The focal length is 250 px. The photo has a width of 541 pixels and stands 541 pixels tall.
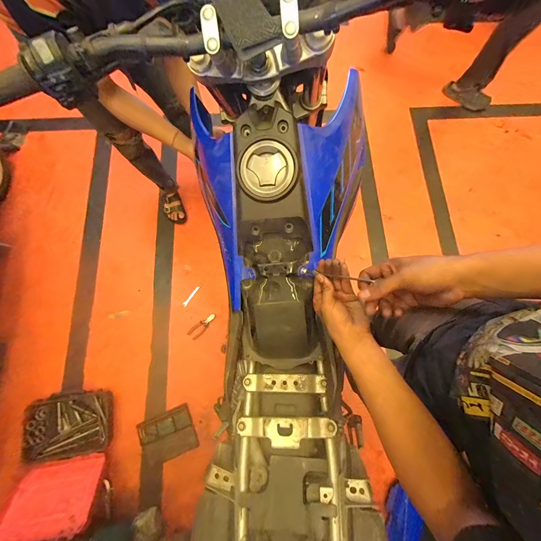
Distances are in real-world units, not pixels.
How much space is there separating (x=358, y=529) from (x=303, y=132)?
701 millimetres

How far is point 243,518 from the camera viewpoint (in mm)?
439

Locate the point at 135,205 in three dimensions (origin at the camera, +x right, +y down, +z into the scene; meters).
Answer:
(-0.850, -0.409, 1.553)

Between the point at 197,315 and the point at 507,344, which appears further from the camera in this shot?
the point at 197,315

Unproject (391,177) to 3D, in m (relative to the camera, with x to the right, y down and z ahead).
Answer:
(0.783, -0.605, 1.608)

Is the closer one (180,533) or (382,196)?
(180,533)

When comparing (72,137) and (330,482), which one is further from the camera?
(72,137)

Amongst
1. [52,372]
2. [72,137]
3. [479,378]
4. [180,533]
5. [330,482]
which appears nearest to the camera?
[479,378]

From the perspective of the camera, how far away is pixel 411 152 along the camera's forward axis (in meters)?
1.56

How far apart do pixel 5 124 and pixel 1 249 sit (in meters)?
0.89

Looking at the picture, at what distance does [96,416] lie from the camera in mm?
1205

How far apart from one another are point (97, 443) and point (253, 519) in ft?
3.75

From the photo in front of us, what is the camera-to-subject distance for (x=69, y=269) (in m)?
1.51

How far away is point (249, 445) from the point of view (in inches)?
20.79

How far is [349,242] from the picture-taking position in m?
1.41

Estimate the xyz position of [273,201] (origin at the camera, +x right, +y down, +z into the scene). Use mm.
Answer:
(5, -117, 420)

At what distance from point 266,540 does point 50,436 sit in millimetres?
1250

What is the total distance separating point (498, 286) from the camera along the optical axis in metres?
0.30

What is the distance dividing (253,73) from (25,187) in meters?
1.97

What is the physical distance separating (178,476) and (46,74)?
1.58 m

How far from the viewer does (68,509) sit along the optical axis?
41.37 inches

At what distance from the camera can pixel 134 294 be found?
139.4cm

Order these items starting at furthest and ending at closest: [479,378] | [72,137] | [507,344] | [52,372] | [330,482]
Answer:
1. [72,137]
2. [52,372]
3. [330,482]
4. [479,378]
5. [507,344]
